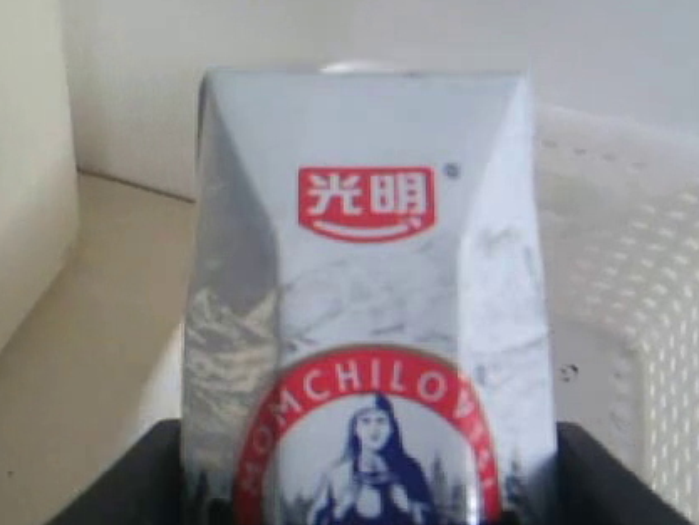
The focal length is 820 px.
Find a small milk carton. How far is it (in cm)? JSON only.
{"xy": [372, 438], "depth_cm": 8.9}
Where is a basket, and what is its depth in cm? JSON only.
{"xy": [681, 349], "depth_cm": 26.8}
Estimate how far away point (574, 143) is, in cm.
25.7
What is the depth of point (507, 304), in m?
0.101
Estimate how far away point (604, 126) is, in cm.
25.1
